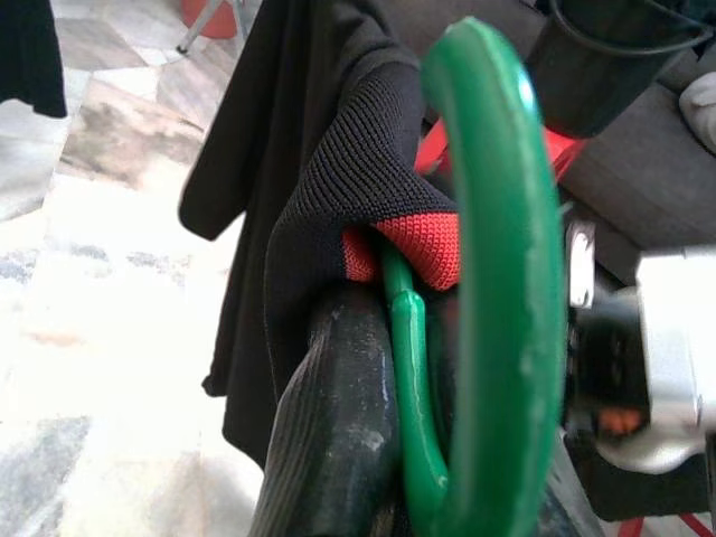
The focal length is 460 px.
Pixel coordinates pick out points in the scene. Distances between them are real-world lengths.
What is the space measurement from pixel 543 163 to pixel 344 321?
0.03 metres

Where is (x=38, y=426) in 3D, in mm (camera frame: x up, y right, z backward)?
(-253, -510, -714)

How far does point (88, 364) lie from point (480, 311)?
0.90m

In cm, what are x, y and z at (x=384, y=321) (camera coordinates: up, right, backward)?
(-0.8, 0.4, -6.8)

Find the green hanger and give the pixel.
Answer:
(493, 279)

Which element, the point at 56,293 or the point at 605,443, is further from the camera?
the point at 56,293

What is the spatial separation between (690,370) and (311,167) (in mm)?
115

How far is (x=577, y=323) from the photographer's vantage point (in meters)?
0.15

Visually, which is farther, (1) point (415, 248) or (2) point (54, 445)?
(2) point (54, 445)

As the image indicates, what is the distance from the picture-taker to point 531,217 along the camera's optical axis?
0.05 m

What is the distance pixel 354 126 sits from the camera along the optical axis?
0.09 m

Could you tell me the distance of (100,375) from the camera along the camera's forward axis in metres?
0.79

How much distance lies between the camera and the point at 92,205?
95.6 cm

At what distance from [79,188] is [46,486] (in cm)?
59.3

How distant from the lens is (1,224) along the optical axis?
34.34 inches

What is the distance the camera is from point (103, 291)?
86.9 cm

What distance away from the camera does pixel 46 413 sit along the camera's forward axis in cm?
72.7

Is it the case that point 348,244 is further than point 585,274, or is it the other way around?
point 585,274
